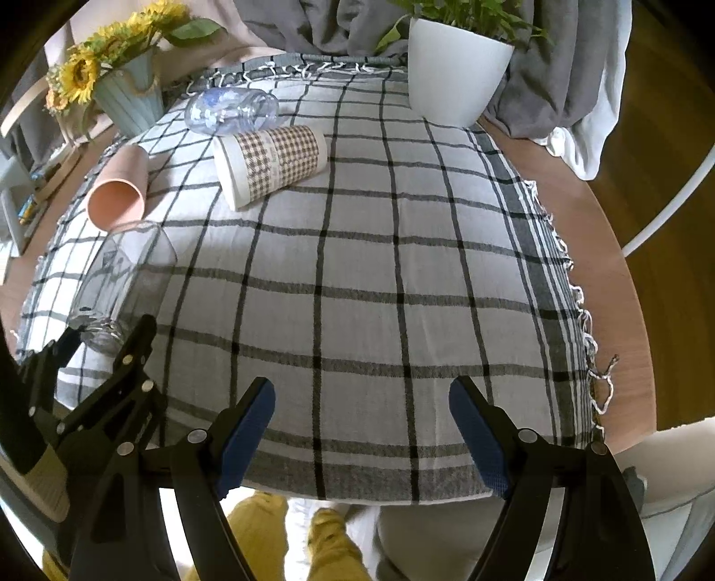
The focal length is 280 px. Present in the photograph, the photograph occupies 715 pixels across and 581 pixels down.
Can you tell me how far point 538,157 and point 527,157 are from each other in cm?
3.0

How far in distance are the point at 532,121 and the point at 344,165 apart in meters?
0.316

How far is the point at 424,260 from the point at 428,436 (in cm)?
13.0

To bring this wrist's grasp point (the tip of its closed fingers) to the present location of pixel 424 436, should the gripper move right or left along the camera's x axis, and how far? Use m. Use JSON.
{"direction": "right", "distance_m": 0.039}

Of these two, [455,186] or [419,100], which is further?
[419,100]

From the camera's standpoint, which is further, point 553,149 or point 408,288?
point 553,149

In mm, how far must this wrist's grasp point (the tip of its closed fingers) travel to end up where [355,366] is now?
47

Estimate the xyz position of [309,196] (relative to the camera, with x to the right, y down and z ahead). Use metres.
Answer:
(-0.047, -0.100, 0.235)

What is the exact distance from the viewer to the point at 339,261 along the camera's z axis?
20.7 cm

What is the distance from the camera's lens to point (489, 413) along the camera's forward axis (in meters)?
0.081

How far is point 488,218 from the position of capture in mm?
237

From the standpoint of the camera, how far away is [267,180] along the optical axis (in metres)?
0.201

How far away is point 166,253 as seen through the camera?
0.189m

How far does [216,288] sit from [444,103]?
351 millimetres

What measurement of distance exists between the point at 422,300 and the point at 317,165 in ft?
0.501

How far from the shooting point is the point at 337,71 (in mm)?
364

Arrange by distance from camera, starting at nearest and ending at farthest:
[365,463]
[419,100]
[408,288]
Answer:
1. [365,463]
2. [408,288]
3. [419,100]

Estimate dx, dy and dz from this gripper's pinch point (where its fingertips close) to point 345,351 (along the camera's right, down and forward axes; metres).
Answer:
(-0.011, -0.007, 0.050)

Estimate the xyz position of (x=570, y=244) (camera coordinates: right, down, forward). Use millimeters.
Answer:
(240, -70, 242)

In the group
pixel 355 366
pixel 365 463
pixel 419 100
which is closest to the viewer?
pixel 365 463

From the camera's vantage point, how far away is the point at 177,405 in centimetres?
15.5

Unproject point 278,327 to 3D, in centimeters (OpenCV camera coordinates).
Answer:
(-5.7, 1.5, 18.4)

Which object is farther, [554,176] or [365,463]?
[554,176]

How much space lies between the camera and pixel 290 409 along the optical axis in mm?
162

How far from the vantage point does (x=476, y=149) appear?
287 millimetres

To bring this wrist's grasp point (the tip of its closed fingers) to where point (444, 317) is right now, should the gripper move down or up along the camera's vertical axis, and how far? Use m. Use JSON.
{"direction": "up", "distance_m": 0.029}

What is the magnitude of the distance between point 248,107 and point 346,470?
35.9cm
